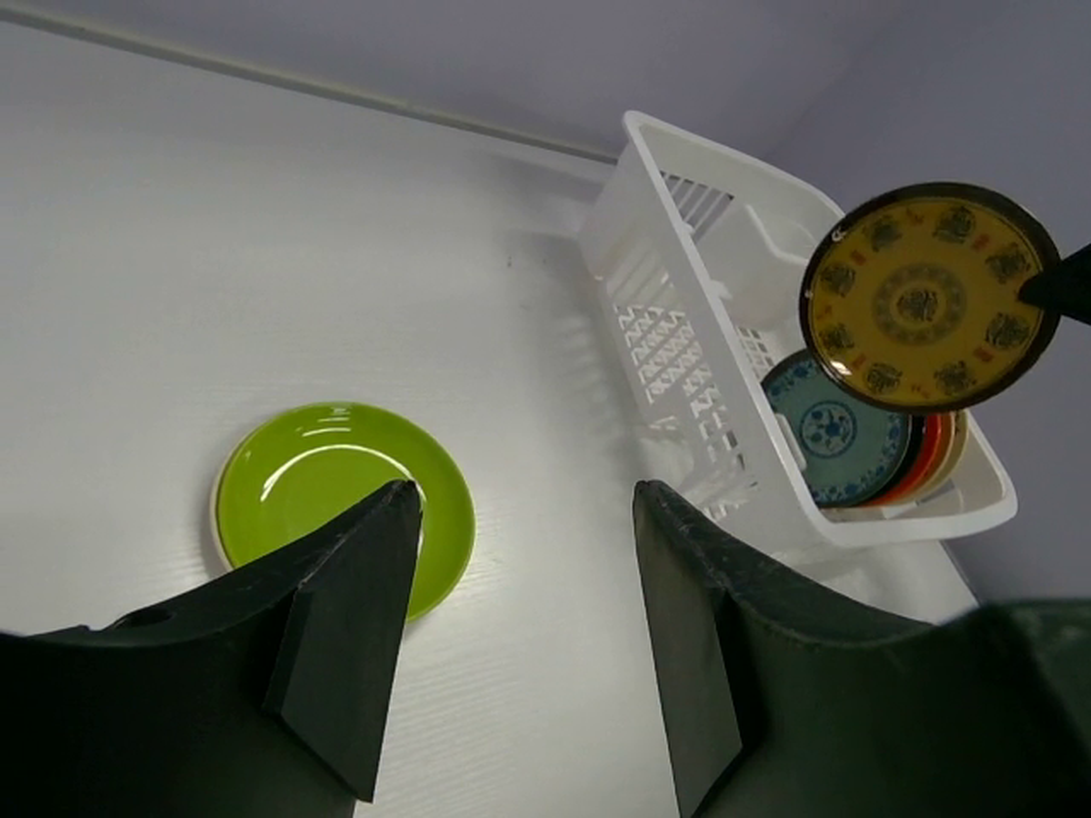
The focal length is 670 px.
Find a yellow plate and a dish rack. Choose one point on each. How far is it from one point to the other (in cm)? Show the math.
Yellow plate: pixel (914, 319), depth ~ 44.4 cm
Dish rack: pixel (687, 288), depth ~ 50.8 cm
Offset across the image ~ 14.3 cm
Depth offset = 50.8 - 44.4 = 6.4 cm
Total distance = sqrt(offset across the image**2 + depth offset**2) = sqrt(14.3**2 + 6.4**2) = 15.7 cm
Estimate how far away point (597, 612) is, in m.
0.469
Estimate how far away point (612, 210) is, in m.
0.622
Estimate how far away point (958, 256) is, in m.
0.425
